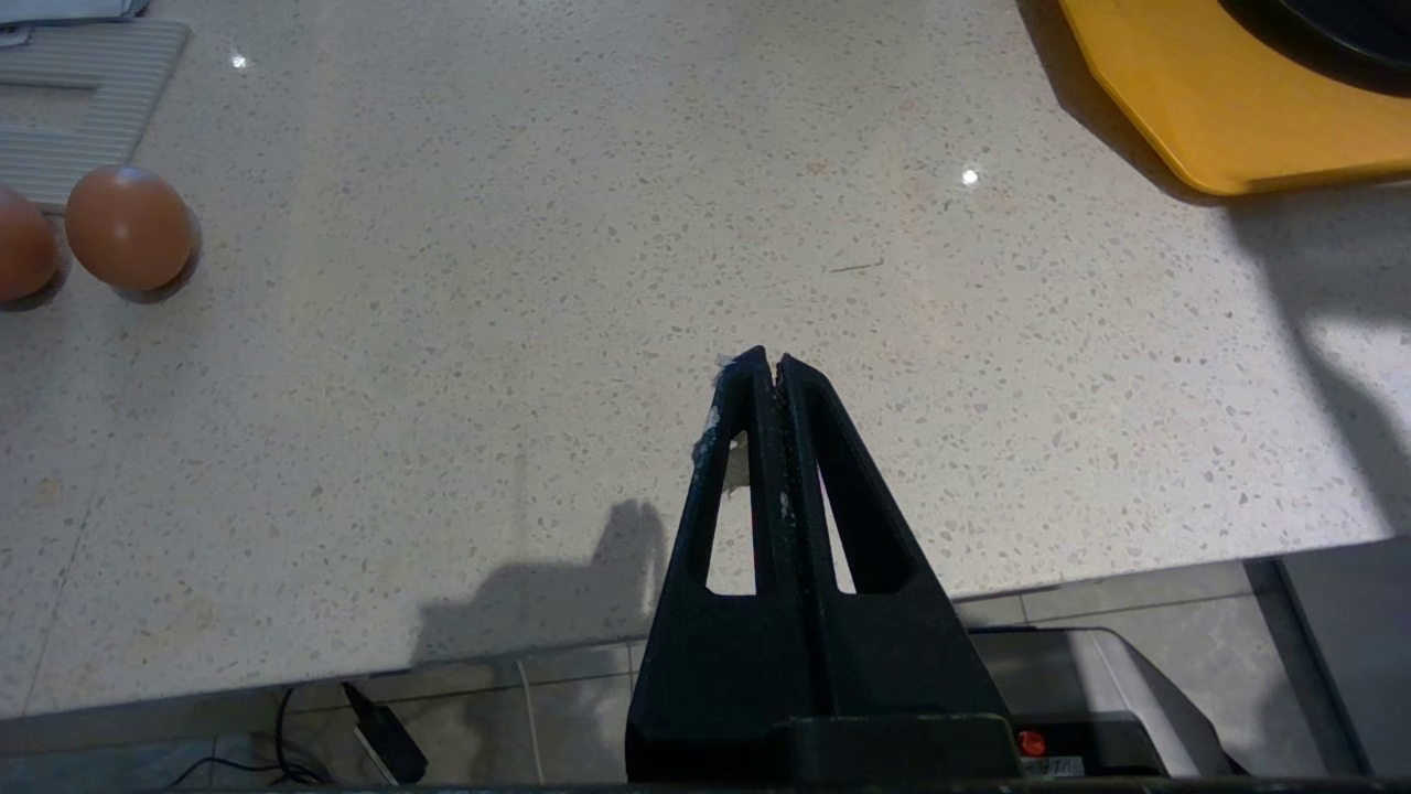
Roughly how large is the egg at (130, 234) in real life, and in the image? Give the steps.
Actual size: about 5.5 cm
Edges: (130, 165), (130, 289)
Size in the image = 289 - 165 = 124 px
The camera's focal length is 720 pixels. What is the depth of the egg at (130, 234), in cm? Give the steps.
Depth = focal length * actual size / size in the image = 720 * 5.5 / 124 = 31.9 cm
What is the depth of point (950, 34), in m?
0.393
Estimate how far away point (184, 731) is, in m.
0.950
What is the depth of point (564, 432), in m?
0.302
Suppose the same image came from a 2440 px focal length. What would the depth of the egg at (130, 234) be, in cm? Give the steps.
Depth = focal length * actual size / size in the image = 2440 * 5.5 / 124 = 108.2 cm
